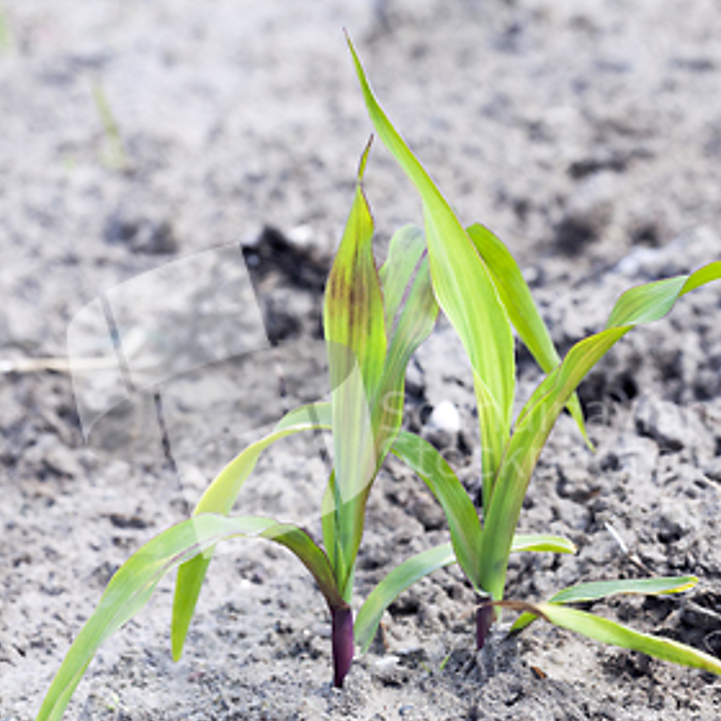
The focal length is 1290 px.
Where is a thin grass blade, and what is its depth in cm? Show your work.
Pixel: (459, 292)
Edges: (351, 45), (490, 493)
Size in pixels = √((490 - 351)² + (493 - 45)²) = 469 px
Physical size ≈ 10.3 cm
Depth = focal length × physical size / size in pixels = 1290 × 10.3 / 469 = 28.3 cm
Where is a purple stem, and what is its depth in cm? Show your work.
Pixel: (343, 645)
Edges: (341, 686), (346, 606)
Size in pixels = √((346 - 341)² + (686 - 606)²) = 80 px
Physical size ≈ 1.9 cm
Depth = focal length × physical size / size in pixels = 1290 × 1.9 / 80 = 30.6 cm
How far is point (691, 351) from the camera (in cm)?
41.9
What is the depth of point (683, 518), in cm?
34.0
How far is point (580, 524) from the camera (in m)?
0.357
